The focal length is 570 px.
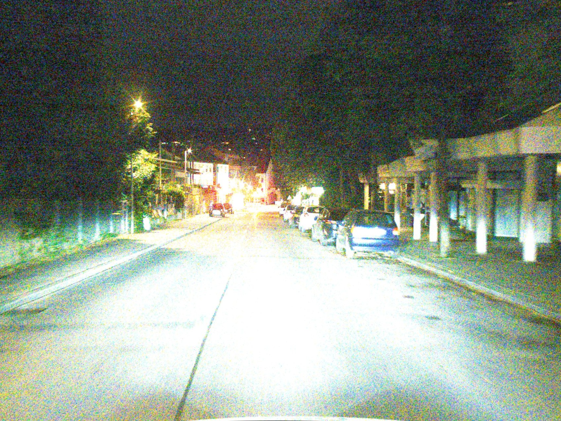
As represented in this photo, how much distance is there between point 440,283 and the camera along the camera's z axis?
37.3ft

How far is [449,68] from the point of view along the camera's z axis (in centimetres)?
1475

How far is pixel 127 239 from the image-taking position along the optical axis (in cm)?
2277

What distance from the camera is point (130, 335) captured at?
666cm

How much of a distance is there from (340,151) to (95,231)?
61.8 feet

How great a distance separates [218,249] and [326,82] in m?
10.7

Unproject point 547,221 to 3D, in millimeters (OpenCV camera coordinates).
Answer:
(9307, 377, 19894)

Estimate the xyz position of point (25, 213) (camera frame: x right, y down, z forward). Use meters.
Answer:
(-5.89, 0.08, 13.00)

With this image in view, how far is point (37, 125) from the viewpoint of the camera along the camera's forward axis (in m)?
15.0

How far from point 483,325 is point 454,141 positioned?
1080cm

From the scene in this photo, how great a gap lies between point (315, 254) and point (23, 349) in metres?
11.8

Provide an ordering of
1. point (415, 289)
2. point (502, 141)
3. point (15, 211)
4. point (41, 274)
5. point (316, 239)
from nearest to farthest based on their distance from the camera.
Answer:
point (415, 289) < point (41, 274) < point (15, 211) < point (502, 141) < point (316, 239)

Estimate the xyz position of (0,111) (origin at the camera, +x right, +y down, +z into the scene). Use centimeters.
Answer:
(-716, -240, 1435)

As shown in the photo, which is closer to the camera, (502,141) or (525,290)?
(525,290)

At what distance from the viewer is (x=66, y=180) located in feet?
60.1

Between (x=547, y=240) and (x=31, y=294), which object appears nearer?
(x=31, y=294)

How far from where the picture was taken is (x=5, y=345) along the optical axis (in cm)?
632

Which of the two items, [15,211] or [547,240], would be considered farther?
[547,240]

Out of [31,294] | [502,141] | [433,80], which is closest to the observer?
[31,294]

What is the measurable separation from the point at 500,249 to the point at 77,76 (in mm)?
13509

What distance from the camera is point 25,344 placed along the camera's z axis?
640cm

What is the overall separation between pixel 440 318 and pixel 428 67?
7550 mm

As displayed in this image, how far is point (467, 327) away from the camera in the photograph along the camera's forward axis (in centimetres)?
728
